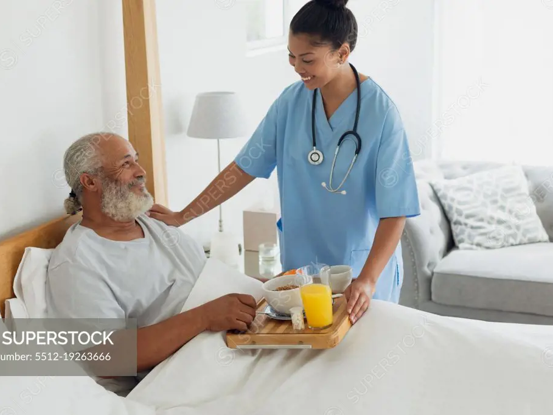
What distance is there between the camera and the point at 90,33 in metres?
2.15

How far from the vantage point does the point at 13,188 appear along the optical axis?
1.85m

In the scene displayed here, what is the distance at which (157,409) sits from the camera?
1591 millimetres

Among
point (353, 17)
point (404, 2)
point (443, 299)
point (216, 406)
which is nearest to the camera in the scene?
point (216, 406)

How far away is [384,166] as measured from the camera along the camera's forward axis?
192 cm

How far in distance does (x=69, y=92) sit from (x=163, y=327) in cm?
81

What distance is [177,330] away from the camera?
1.76 metres

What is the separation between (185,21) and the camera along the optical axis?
9.24 feet

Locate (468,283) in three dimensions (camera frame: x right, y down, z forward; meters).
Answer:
(0.88, 0.35, 3.07)

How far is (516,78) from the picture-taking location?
13.7 feet

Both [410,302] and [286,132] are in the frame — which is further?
[410,302]

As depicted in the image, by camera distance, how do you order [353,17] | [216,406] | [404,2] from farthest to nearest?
1. [404,2]
2. [353,17]
3. [216,406]

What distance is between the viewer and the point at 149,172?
2.37 m

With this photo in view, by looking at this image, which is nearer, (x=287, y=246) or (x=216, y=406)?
(x=216, y=406)

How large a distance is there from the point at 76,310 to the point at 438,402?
92cm

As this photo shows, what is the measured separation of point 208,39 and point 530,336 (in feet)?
6.30

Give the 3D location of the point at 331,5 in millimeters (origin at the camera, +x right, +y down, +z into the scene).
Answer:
(150, -555, 1829)

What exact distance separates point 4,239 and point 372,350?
1.04 m

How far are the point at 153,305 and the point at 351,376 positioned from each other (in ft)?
2.10

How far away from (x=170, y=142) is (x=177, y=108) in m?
0.15

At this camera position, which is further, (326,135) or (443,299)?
(443,299)

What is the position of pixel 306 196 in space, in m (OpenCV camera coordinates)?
(0.09, -0.04, 2.09)

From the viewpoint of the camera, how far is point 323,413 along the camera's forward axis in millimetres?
1517
